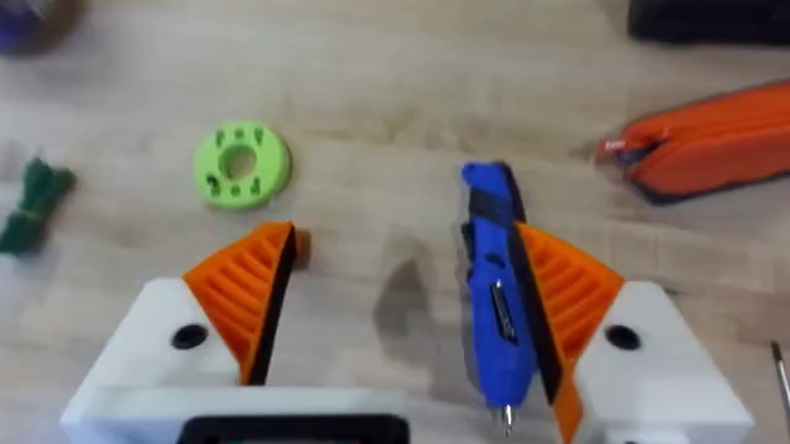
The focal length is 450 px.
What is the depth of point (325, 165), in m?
0.436
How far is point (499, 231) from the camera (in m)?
0.370
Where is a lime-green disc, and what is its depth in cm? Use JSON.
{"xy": [242, 156], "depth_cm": 44.4}
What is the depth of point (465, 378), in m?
0.385
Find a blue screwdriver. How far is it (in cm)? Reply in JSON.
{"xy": [500, 327], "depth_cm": 34.9}
